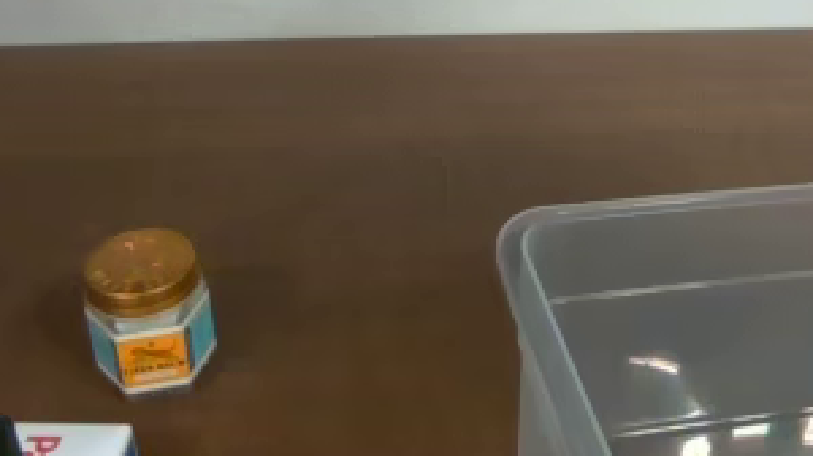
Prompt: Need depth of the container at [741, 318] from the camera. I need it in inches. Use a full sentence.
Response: The z-distance from the camera to the container at [741, 318] is 11.7 inches.

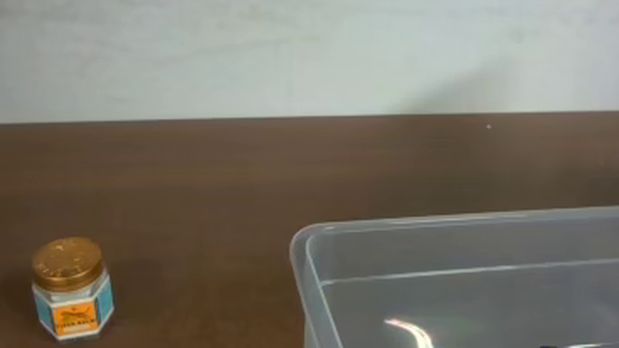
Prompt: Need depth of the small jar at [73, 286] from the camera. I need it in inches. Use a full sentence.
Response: The z-distance from the camera to the small jar at [73, 286] is 12.0 inches.

